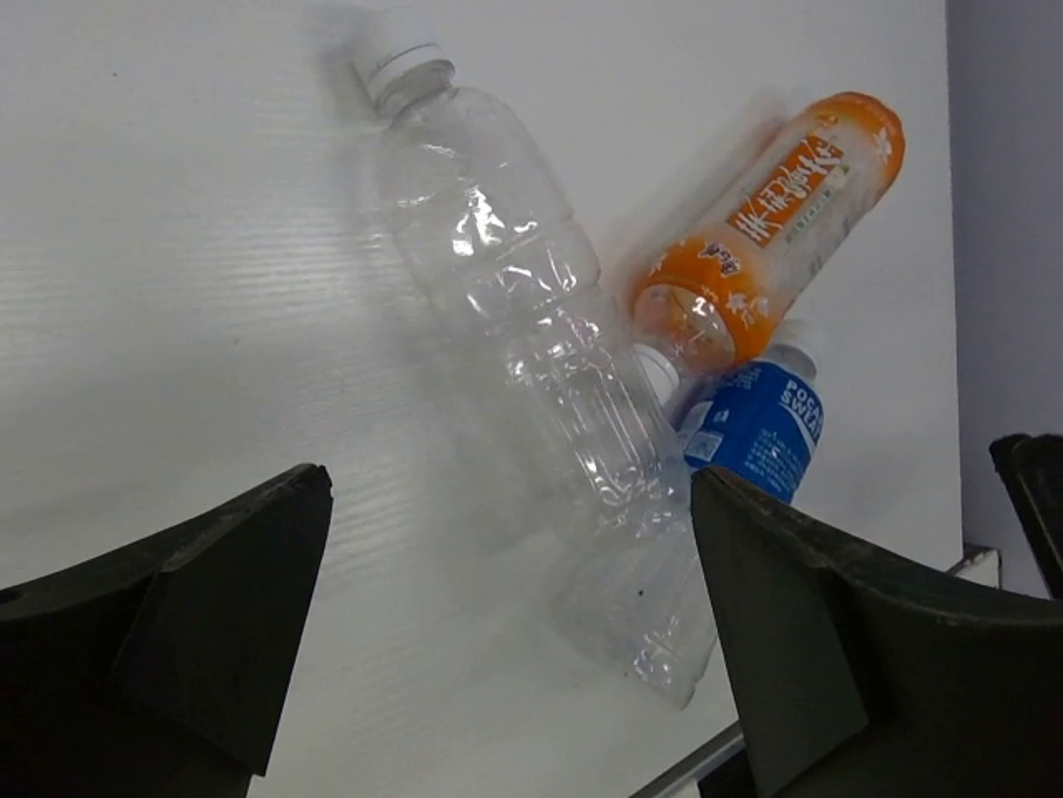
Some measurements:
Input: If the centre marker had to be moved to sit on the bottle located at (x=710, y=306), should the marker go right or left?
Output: right
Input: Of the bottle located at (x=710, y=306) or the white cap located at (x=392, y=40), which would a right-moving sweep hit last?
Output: the bottle
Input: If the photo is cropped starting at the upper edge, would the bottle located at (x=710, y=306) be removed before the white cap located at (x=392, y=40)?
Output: no
